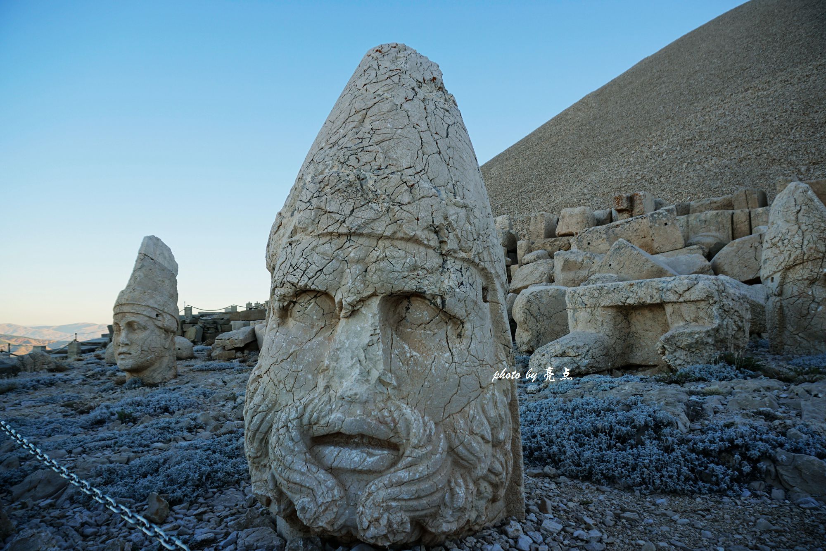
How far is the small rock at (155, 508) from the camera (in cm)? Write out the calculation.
Endpoints: (160, 496), (149, 520)
Physical span ≈ 13.9 cm
Apparent span = √((160 - 149)² + (520 - 496)²) = 26 px
Focal length ≈ 460 px
Distance from the camera = focal length · physical span / apparent span = 460 · 13.9 / 26 = 245.9 cm
